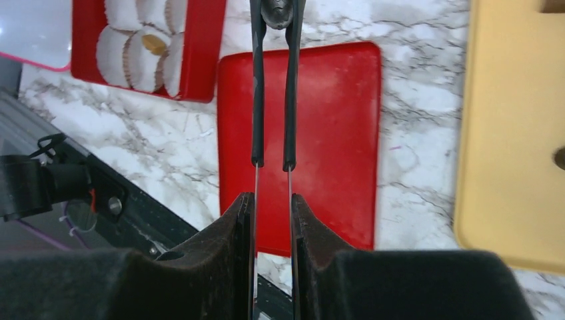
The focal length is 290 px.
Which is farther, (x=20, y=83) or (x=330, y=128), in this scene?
(x=20, y=83)

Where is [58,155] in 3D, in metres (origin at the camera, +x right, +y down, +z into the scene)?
(-0.406, -0.012, 0.515)

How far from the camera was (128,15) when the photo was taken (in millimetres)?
410

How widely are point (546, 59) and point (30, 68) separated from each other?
763 mm

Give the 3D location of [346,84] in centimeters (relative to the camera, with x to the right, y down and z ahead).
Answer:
(6.8, -8.5, 31.6)

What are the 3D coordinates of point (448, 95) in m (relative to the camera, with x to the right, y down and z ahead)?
(0.162, -0.066, 0.282)

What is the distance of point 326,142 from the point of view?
332mm

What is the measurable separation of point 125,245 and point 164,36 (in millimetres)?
343

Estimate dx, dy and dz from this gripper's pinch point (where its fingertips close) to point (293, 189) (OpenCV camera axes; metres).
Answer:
(0.017, 0.015, 0.206)

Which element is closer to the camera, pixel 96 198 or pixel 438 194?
pixel 438 194

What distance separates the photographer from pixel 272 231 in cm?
37.3

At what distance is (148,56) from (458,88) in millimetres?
398

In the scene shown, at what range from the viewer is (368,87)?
308 millimetres

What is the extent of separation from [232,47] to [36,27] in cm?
30.7

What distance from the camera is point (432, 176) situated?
0.296 metres

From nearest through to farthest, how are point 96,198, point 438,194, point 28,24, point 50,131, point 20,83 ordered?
1. point 438,194
2. point 28,24
3. point 96,198
4. point 50,131
5. point 20,83

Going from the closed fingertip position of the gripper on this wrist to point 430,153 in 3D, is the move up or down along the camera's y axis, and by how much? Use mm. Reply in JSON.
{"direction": "up", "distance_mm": 28}

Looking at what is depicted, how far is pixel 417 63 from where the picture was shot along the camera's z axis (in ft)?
0.949

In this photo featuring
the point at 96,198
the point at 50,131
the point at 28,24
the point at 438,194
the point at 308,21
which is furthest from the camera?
the point at 50,131

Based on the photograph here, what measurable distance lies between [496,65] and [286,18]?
0.220 meters

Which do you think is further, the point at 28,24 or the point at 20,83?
the point at 20,83

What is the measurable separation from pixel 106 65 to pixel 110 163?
157 millimetres

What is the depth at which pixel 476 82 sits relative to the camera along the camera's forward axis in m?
0.269

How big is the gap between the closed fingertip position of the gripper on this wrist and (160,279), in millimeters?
110

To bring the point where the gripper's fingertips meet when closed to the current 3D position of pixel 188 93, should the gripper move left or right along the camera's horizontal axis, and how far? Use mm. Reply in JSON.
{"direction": "left", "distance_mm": 107}

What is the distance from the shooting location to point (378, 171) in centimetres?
31.6

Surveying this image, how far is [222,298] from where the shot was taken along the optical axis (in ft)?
0.205
